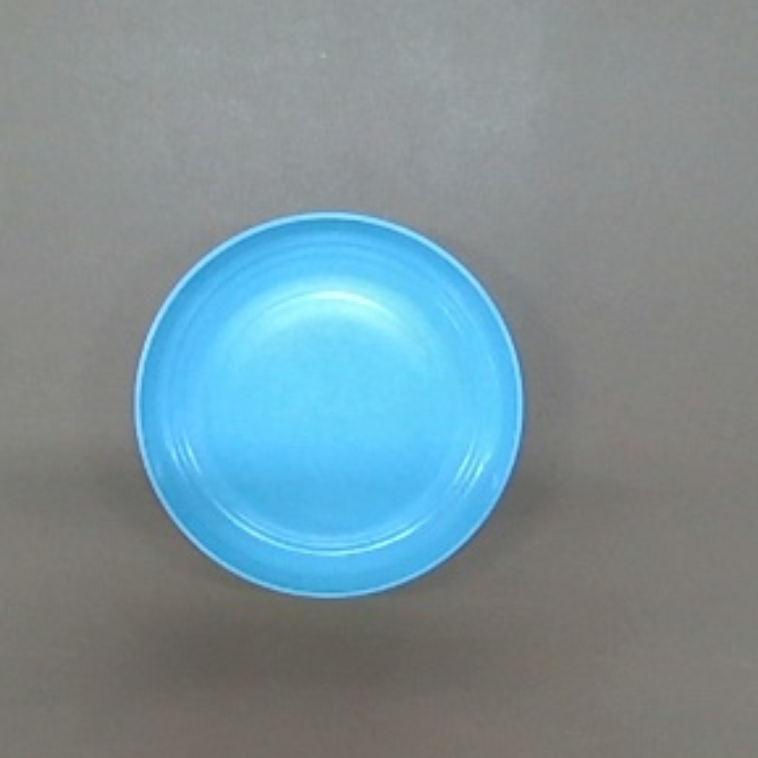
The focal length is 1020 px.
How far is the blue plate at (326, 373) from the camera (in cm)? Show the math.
True size ~ 19.6 cm
Edges: (137, 405), (523, 405)
Size in the image = 523 - 137 = 386 px
Distance from the camera = focal length * true size / size in the image = 1020 * 19.6 / 386 = 51.8 cm
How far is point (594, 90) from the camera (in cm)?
50.0
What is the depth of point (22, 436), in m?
0.545
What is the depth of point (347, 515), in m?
0.546
